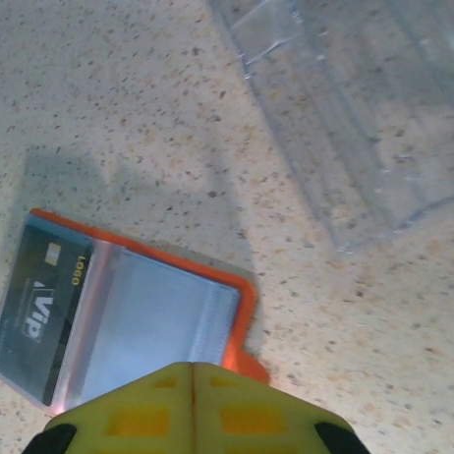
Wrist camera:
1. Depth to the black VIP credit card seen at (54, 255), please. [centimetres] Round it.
Roughly 21 cm.
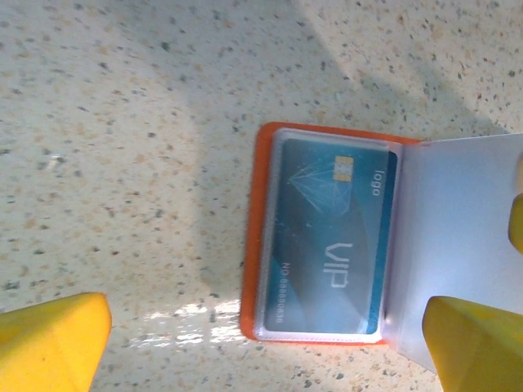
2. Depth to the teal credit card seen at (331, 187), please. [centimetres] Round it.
Roughly 14 cm.
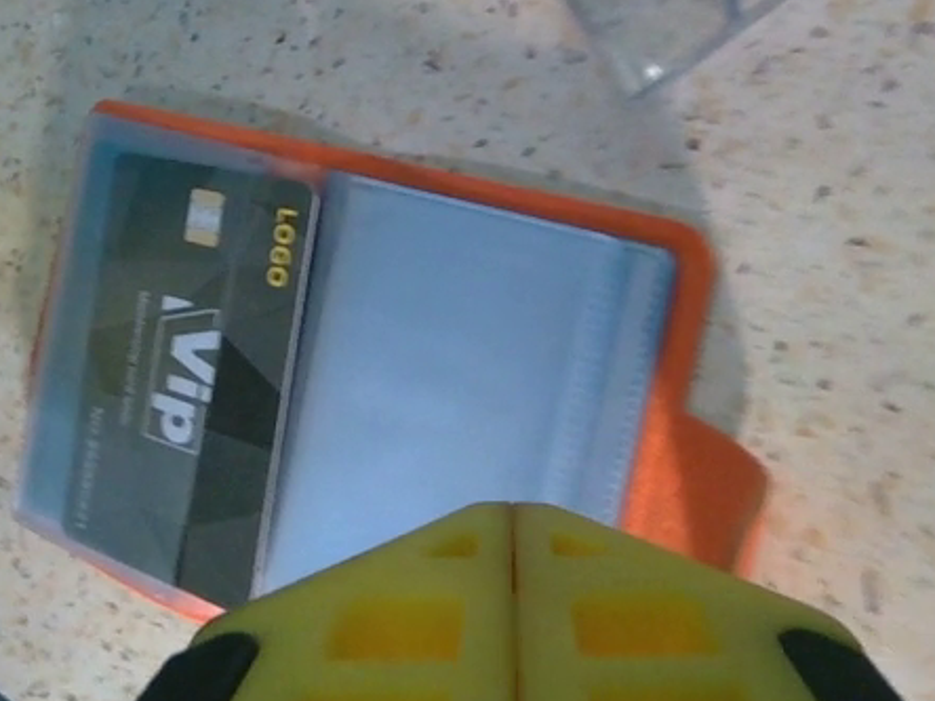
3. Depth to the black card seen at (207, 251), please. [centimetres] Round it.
Roughly 17 cm.
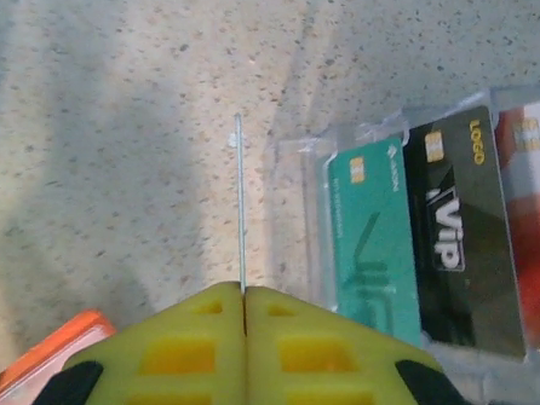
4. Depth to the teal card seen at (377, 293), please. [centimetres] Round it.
Roughly 19 cm.
